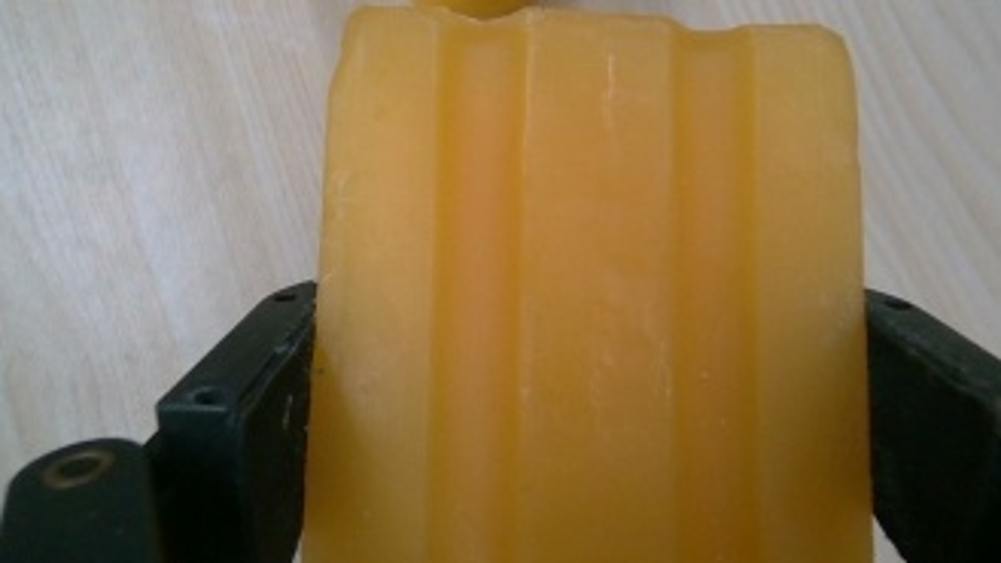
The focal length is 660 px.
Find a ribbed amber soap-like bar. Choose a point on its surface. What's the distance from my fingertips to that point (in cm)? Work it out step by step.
Where the fingertips would meet: pixel (565, 305), depth ≈ 11.2 cm
Ribbed amber soap-like bar: pixel (588, 445), depth ≈ 7.7 cm
Ahead = object depth - fingertip depth = 7.7 - 11.2 = -3.5 cm
Right of the fingertips ≈ 0.0 cm
Down from the fingertips ≈ 1.4 cm
Distance = √(ahead² + right² + down²) = √((-3.5)² + 0.0² + 1.4²) = 3.8 cm
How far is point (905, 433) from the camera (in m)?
0.076
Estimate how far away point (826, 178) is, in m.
0.082
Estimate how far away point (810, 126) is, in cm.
8.2
